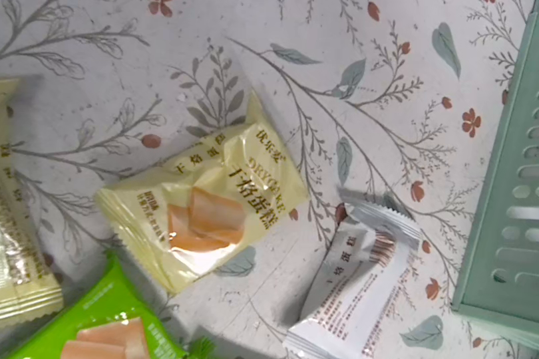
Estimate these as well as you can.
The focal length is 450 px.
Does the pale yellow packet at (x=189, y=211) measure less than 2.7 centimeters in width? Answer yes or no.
no
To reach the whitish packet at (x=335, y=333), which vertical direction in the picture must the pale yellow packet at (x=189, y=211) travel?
down
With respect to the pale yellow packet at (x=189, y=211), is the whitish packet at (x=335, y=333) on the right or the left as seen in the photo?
right
